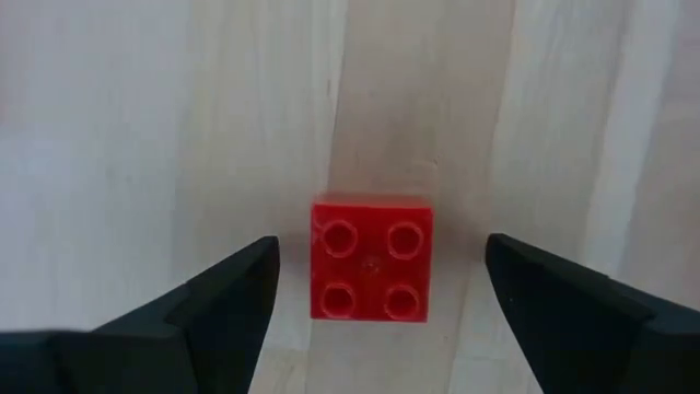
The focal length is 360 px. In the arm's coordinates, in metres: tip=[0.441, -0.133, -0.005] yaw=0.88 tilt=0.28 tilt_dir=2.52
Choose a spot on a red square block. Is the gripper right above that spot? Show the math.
Red square block: at (372, 259)
Spot straight below the gripper: (381, 256)
Offset right in the image ≈ -0.004 m
Offset up in the image ≈ 0.005 m
Image right, in the arm's axes = (cos(yaw), sin(yaw)) = (cos(0.88), sin(0.88)) = (0.637, 0.771)
Image up, in the arm's axes = (-sin(yaw), cos(yaw)) = (-0.771, 0.637)
Move = offset right × image right + offset up × image up = -0.004 × (0.637, 0.771) + 0.005 × (-0.771, 0.637) = (-0.006, 0.000) m
Target = tip + move = (0.441, -0.133) + (-0.006, 0.000) = (0.435, -0.133) m
Distance to move = √((-0.006)² + 0.000²) = 0.006 m
Lined up (within 0.02 m)? 0.006 < 0.02, so yes
